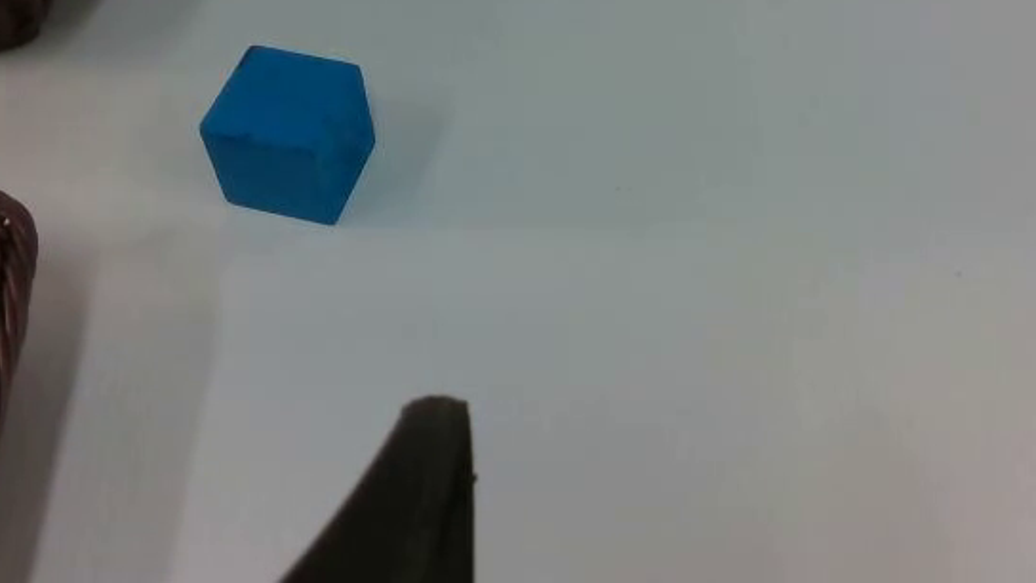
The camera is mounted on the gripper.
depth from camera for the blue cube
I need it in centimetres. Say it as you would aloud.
Forty-five centimetres
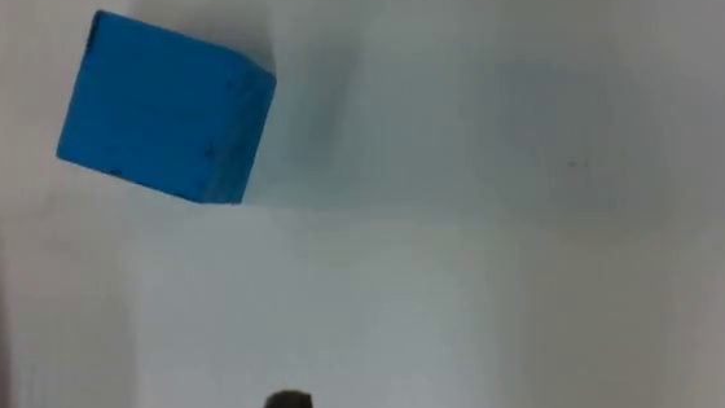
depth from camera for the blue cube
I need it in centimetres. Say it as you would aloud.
Twenty-four centimetres
